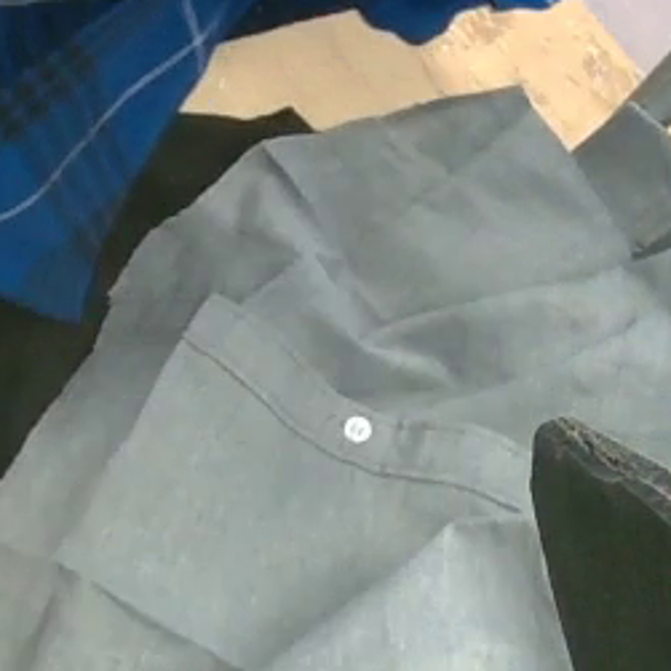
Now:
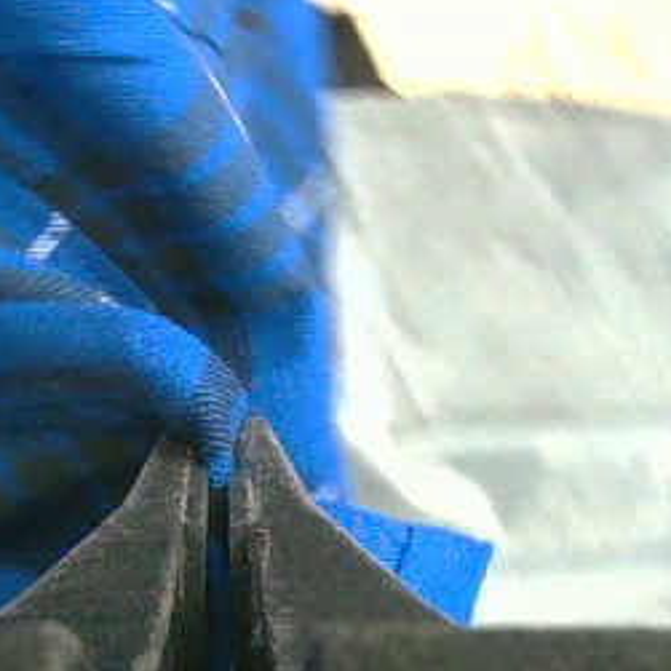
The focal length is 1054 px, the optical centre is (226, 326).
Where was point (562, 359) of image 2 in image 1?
[472, 263]
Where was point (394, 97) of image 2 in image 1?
[314, 134]
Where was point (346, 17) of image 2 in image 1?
[288, 107]
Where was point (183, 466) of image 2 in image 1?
on the gripper
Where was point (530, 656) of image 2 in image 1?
on the gripper
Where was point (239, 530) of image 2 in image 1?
on the gripper
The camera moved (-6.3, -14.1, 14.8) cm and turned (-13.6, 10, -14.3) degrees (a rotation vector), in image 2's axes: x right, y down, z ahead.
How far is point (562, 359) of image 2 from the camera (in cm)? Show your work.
Same point in image 1: (472, 263)
Lens distortion: small
Without the rotation = (472, 263) rotated by (13.6, -10, 14.3) degrees = (330, 52)
Parallax in y = 52 − 359 = -307 px
Pixels from centre = 52 − 326 = -274 px
Depth = (focal length × move down − pixels from centre × move ahead) ÷ parallax = (1054 × (-14.1) − (-274) × 14.8) ÷ (-307) = (-14861.4 − (-4055.2)) ÷ (-307) = -10806.2 ÷ (-307) = 35.2 cm
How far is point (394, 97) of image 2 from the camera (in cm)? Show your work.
Same point in image 1: (314, 134)
Lens distortion: small
Without the rotation = (314, 134) rotated by (13.6, -10, 14.3) degrees = (211, -131)
Parallax in y = -131 − 97 = -228 px
Pixels from centre = -131 − 326 = -457 px
Depth = (focal length × move down − pixels from centre × move ahead) ÷ parallax = (1054 × (-14.1) − (-457) × 14.8) ÷ (-228) = (-14861.4 − (-6763.6)) ÷ (-228) = -8097.8 ÷ (-228) = 35.5 cm
